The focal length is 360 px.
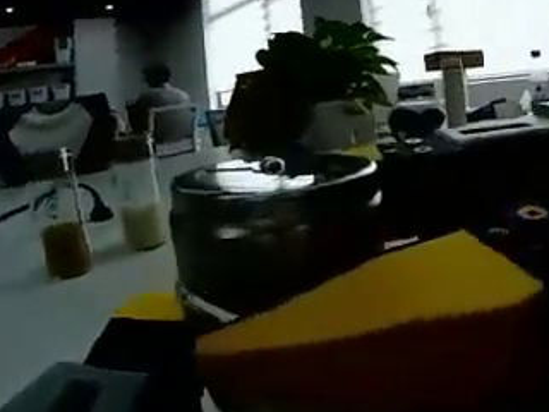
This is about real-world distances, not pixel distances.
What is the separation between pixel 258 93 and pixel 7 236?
2.627ft

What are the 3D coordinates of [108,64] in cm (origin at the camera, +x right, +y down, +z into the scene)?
(-244.2, -191.5, 452.9)

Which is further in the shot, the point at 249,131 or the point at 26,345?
the point at 249,131

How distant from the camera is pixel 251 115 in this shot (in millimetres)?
1084

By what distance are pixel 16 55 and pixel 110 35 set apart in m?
1.50

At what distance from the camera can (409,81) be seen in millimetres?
2347

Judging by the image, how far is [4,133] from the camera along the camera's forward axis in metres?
0.94

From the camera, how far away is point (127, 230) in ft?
1.23

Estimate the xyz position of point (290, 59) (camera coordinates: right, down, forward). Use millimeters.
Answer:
(42, -398, 925)

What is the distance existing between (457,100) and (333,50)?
1.377ft

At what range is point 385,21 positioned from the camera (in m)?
2.33

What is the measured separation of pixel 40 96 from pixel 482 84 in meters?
4.94

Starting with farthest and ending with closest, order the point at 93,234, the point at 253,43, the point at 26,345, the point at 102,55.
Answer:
1. the point at 102,55
2. the point at 253,43
3. the point at 93,234
4. the point at 26,345

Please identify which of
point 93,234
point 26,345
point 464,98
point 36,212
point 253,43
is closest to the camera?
point 26,345

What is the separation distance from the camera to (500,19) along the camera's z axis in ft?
5.60

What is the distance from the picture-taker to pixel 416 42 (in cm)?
221.1

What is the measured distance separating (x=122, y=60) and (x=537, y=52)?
17.017 feet

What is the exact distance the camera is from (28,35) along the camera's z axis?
3765mm

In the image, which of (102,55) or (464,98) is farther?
(102,55)

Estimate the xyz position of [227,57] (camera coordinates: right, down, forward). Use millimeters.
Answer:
(-565, -1687, 3881)

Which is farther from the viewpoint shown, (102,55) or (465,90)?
(102,55)

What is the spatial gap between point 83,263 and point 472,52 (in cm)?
185.5

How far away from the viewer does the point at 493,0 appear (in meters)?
1.69
